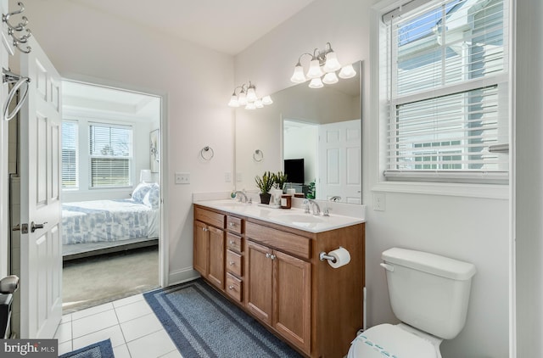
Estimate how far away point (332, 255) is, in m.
1.51
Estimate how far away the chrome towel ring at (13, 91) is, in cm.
114.0
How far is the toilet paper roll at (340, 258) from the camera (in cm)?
149.8
